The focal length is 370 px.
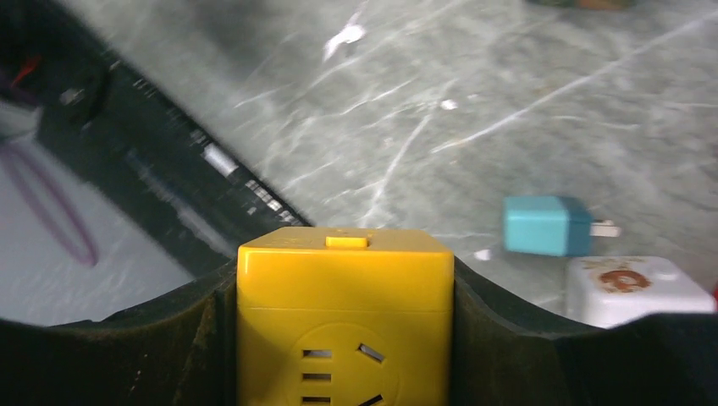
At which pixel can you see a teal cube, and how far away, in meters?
[546,224], 0.201 meters

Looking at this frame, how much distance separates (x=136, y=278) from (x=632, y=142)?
0.426 meters

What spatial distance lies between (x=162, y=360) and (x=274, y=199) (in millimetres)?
237

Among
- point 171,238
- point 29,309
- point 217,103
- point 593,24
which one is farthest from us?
point 29,309

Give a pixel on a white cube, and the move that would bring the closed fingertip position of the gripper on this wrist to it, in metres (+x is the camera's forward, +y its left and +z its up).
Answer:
(634,289), offset (0.041, -0.146, -0.028)

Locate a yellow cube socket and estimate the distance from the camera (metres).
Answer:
[343, 330], 0.091 metres

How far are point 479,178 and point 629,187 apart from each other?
8.8 centimetres

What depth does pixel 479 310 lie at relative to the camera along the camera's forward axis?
0.077 m

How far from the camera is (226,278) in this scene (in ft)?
0.325

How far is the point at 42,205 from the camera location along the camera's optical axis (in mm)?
371

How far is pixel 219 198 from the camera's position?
0.308 m

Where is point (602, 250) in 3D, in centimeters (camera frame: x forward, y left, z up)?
(23.6, -15.4, -3.2)

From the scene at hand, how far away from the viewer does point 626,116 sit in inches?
8.36

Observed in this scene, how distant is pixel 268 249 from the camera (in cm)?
9.4

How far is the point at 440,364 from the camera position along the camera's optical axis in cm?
9.3

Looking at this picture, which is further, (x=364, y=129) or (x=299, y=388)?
(x=364, y=129)

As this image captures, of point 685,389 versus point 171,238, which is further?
point 171,238

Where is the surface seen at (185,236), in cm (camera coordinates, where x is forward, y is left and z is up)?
(32.5, 16.0, -3.1)

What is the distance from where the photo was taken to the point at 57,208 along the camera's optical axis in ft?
1.202

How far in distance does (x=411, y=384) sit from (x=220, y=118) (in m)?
0.260
